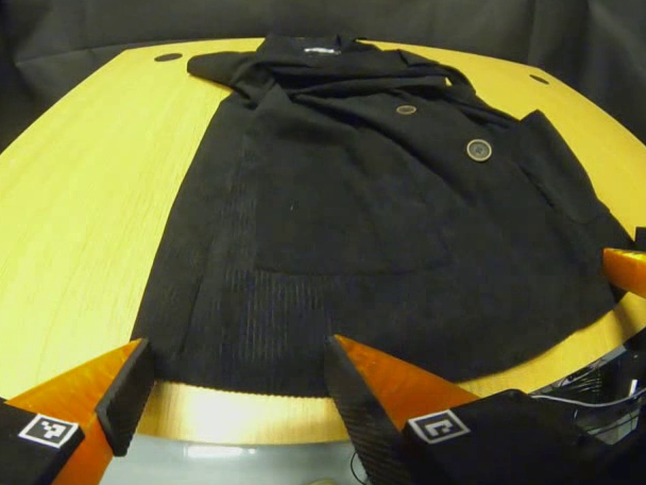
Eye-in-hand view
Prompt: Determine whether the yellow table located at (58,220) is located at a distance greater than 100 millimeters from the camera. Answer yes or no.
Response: Yes.

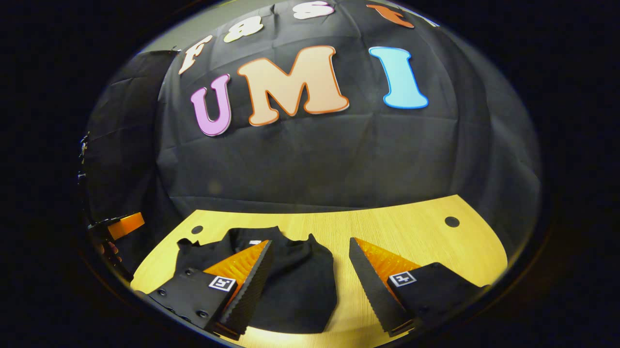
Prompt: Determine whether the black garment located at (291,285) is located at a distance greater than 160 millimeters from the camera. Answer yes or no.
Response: Yes.

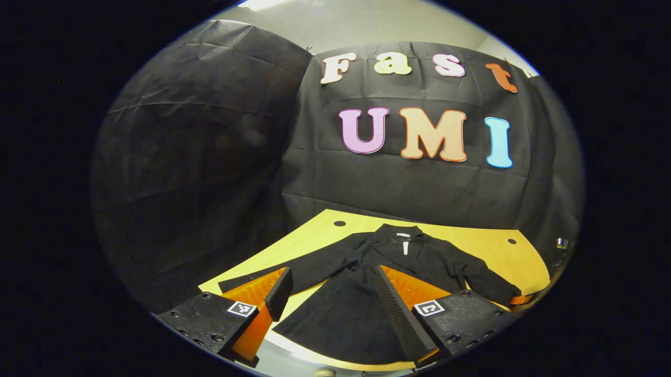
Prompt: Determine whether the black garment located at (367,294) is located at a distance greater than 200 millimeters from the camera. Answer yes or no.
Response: Yes.

